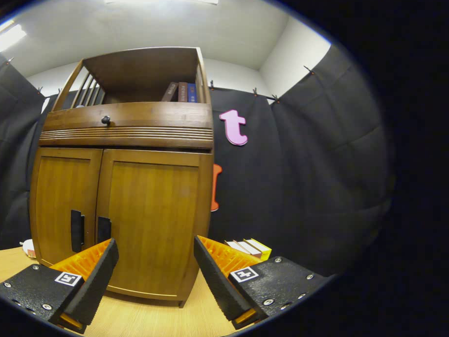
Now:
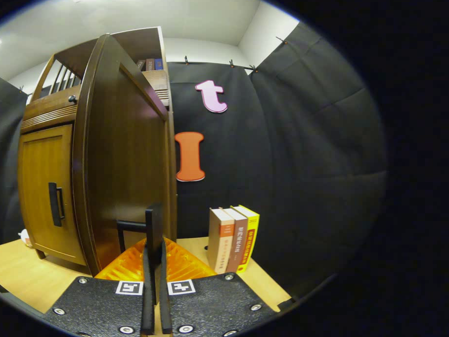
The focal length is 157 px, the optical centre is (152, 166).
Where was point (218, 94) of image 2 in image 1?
[241, 125]
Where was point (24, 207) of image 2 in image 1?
[34, 223]
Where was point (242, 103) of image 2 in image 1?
[261, 136]
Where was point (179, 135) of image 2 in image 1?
hidden
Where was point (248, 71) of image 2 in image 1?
[269, 101]
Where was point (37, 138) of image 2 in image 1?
[59, 156]
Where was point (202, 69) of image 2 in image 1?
[227, 97]
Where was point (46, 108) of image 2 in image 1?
[72, 123]
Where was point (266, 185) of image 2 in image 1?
[274, 218]
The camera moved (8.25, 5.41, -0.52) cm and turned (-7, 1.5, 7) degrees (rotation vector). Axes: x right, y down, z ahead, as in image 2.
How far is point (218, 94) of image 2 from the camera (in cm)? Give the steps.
Match in image 1: (241, 125)
Lens distortion: too large to triangulate
Estimated depth ≈ 86.4 cm
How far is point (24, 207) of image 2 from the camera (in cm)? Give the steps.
Match in image 1: (34, 223)
Lens distortion: too large to triangulate
Estimated depth ≈ 43.3 cm
